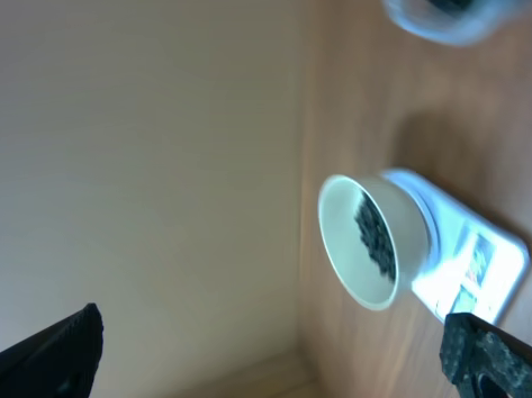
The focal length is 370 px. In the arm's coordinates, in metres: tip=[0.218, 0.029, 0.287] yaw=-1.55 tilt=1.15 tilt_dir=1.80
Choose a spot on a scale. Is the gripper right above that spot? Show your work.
Scale: at (472, 272)
Where the gripper would land: right of the image
Error right in the image ≈ -0.110 m
Error up in the image ≈ -0.213 m
Image right, in the arm's axes = (cos(yaw), sin(yaw)) = (cos(-1.55), sin(-1.55)) = (0.021, -1.000)
Image up, in the arm's axes = (-sin(yaw), cos(yaw)) = (1.000, 0.021)
Move = error right × image right + error up × image up = -0.110 × (0.021, -1.000) + (-0.213) × (1.000, 0.021) = (-0.215, 0.106) m
Target = tip + move = (0.218, 0.029) + (-0.215, 0.106) = (0.003, 0.135) m
Length of the move = √((-0.215)² + 0.106²) = 0.240 m
Lined up (within 0.02 m)? 0.240 ≥ 0.02, so no
